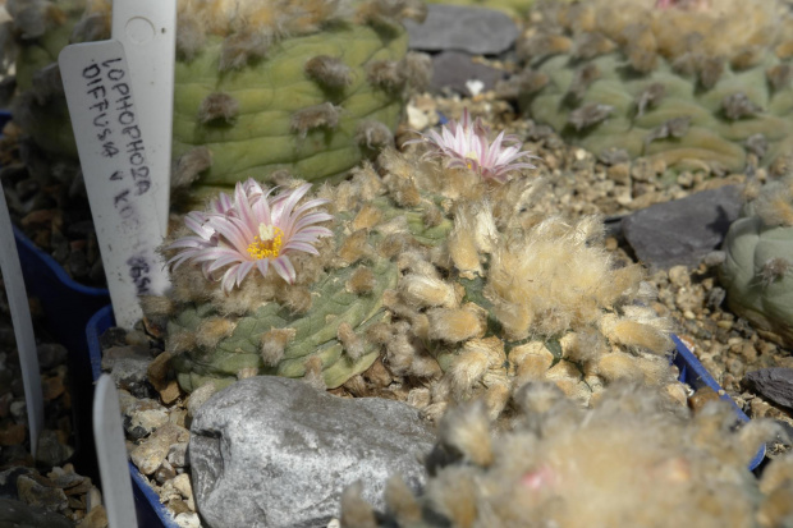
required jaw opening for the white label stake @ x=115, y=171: 1.7 centimeters
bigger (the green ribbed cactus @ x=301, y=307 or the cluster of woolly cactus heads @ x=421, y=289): the cluster of woolly cactus heads
